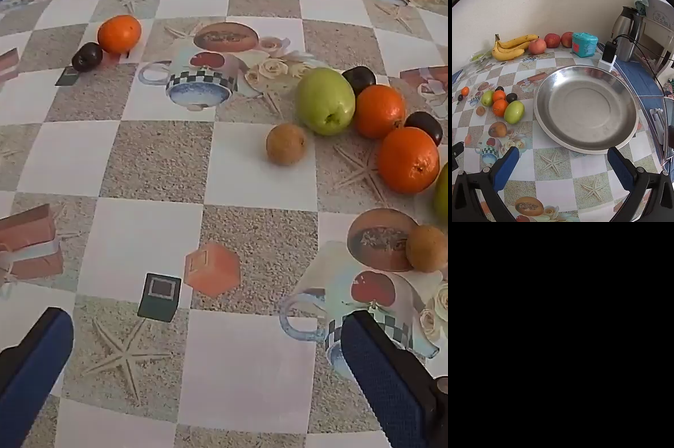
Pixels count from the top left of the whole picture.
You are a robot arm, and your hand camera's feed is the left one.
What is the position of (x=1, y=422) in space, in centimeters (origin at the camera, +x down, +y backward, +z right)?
(4.6, -5.9, -5.0)

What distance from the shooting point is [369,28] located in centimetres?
26.2

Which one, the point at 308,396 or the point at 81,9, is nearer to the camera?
the point at 308,396

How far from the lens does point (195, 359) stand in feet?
0.559

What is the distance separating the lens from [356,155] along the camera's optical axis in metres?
0.215

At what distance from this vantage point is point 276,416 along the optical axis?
0.515ft

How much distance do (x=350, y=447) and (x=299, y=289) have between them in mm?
93

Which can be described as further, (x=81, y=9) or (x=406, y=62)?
(x=81, y=9)

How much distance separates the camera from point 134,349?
0.173 meters

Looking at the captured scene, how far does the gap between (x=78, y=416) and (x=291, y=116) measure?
22.8 cm

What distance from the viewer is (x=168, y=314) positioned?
0.180 metres

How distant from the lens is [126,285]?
186 millimetres

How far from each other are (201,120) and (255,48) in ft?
0.286

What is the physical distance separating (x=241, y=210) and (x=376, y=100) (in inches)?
4.31

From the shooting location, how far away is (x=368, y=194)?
0.204 metres

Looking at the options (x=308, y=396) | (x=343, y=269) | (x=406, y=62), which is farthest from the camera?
(x=406, y=62)

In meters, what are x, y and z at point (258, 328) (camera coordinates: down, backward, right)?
(0.054, -0.175, 0.018)

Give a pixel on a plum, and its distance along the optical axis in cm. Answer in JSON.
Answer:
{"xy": [87, 56], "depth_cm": 23.9}
